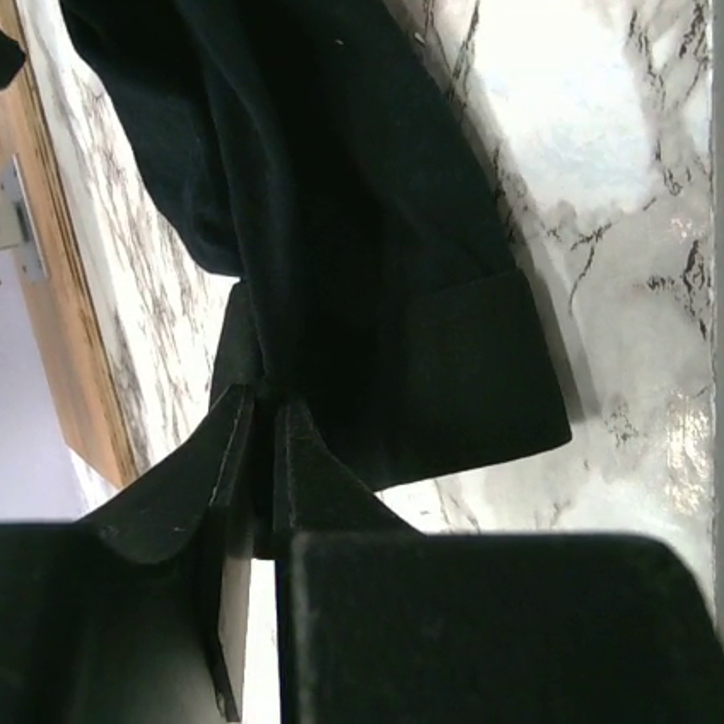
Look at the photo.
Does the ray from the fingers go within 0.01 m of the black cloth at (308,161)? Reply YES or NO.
NO
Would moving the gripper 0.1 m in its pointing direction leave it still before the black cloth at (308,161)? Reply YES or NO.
NO
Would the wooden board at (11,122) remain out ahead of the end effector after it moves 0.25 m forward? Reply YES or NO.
YES
